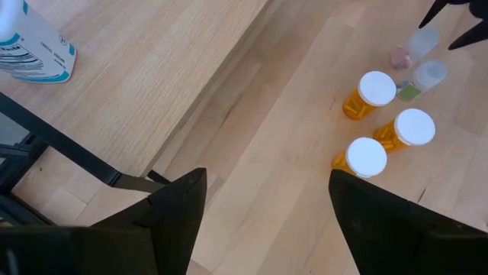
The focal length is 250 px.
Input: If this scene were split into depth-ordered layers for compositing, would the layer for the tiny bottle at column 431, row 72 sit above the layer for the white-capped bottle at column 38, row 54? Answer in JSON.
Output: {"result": "no"}
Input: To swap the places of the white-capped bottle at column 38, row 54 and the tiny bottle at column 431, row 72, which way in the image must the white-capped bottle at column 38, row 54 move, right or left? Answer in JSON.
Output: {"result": "right"}
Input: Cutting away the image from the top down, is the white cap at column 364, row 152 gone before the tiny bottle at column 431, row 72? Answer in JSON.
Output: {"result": "no"}
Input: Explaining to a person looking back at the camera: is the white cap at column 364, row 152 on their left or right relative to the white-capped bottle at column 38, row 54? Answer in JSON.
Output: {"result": "left"}
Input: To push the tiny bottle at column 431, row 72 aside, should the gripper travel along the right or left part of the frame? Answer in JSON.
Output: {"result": "right"}
